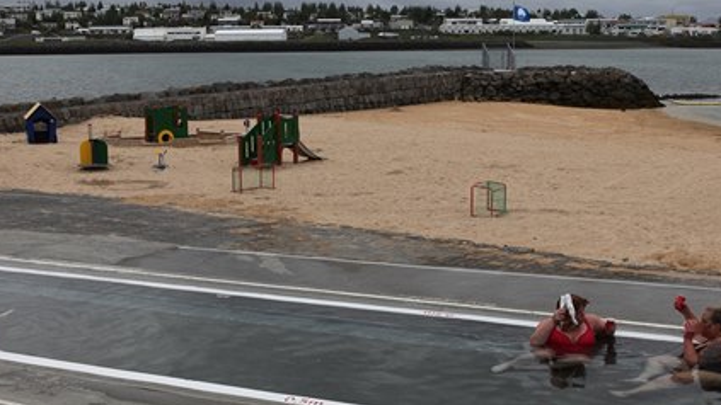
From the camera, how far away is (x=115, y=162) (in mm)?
25236

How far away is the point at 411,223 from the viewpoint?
17322 mm

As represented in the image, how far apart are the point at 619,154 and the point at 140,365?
69.8 ft

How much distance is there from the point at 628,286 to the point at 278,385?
529cm

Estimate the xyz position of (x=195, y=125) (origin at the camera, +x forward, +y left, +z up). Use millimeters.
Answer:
(35338, 5867, 2752)

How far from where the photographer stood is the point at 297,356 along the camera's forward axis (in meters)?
9.73

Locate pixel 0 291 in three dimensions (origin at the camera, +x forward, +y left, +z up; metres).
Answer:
(12.09, 4.38, -1.09)

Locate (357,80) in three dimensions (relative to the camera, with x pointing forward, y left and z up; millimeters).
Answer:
(53247, 185, 6490)

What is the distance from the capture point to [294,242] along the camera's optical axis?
15166 millimetres

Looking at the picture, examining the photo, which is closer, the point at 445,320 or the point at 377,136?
the point at 445,320

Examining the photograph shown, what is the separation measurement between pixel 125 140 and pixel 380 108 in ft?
80.3

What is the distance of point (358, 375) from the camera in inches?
362

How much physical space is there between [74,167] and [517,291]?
49.9 feet

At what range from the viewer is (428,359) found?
9678mm

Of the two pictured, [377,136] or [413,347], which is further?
[377,136]

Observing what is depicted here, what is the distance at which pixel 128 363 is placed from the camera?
9414mm

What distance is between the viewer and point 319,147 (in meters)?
29.3

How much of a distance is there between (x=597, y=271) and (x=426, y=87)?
149ft

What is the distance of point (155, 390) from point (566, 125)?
1521 inches

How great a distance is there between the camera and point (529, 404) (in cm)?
849

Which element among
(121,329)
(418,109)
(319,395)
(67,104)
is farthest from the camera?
(418,109)

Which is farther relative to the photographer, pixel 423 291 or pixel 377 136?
pixel 377 136

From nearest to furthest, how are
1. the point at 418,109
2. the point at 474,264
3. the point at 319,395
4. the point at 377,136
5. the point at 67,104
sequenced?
1. the point at 319,395
2. the point at 474,264
3. the point at 377,136
4. the point at 67,104
5. the point at 418,109
